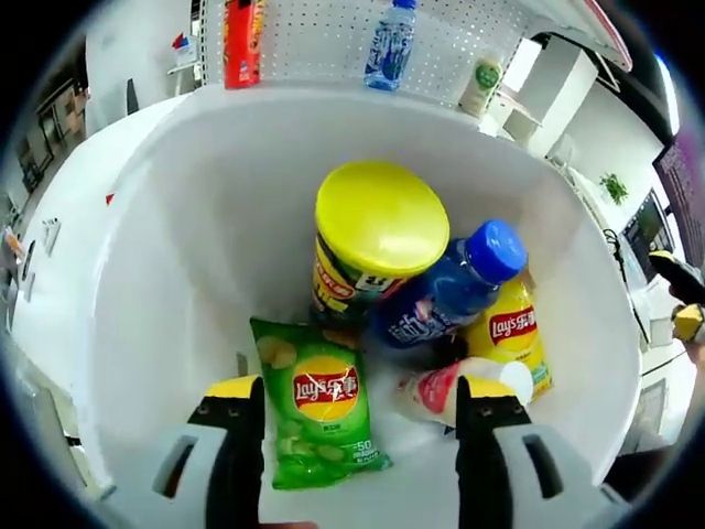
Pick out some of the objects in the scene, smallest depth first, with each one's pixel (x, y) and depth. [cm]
yellow-lidded canister: [379, 225]; 10.6 cm
blue plastic bottle: [467, 279]; 13.9 cm
white pink bottle: [431, 396]; 16.8 cm
green chip bag: [314, 382]; 19.0 cm
yellow chip bag: [507, 331]; 20.4 cm

